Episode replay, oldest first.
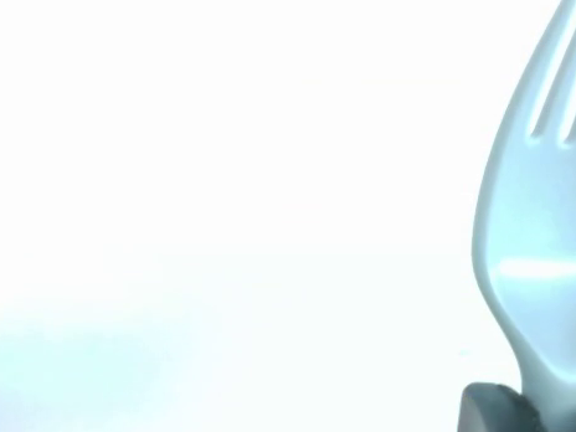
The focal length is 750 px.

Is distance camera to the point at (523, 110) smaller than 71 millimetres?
no
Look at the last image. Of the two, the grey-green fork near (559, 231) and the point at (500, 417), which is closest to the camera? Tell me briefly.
The point at (500, 417) is the nearer one.
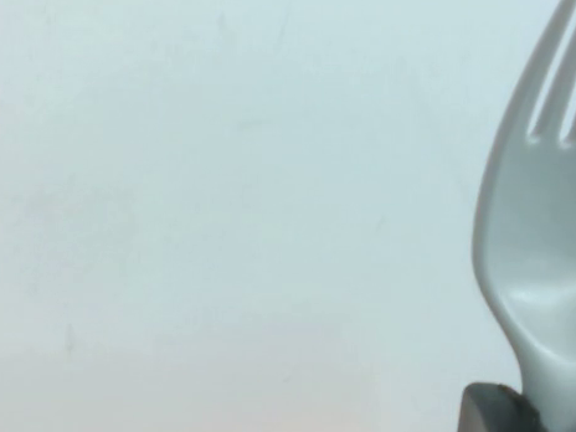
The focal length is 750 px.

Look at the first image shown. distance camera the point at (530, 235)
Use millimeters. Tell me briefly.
About 127 millimetres.
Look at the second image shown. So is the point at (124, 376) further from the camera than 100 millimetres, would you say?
yes
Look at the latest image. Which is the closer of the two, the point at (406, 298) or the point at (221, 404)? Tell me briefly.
The point at (221, 404) sits closer.
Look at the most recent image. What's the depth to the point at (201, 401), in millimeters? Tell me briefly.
The camera is 263 millimetres from the point at (201, 401).
